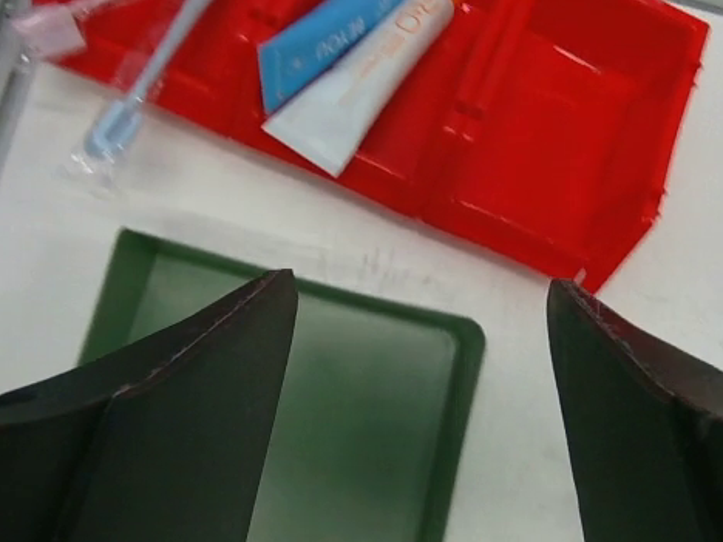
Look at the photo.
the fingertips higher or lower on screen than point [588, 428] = higher
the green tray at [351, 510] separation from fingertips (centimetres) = 25.4
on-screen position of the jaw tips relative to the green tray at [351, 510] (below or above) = above
